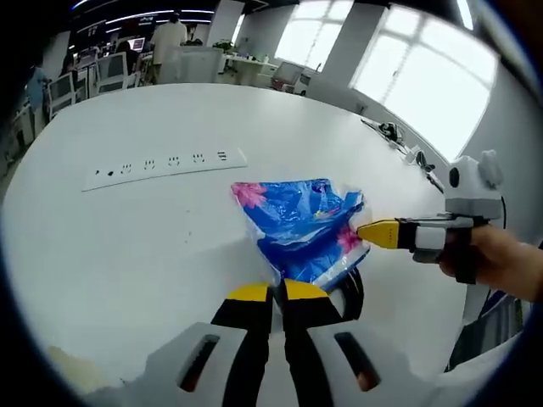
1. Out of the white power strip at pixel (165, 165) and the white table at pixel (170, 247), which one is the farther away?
The white power strip
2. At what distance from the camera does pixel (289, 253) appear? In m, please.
Roughly 0.121 meters
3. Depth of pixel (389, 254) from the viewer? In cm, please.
Roughly 25.7 centimeters
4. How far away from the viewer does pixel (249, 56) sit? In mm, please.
Roughly 2415 millimeters
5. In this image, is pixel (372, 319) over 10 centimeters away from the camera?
Yep
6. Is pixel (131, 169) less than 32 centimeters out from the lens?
Yep
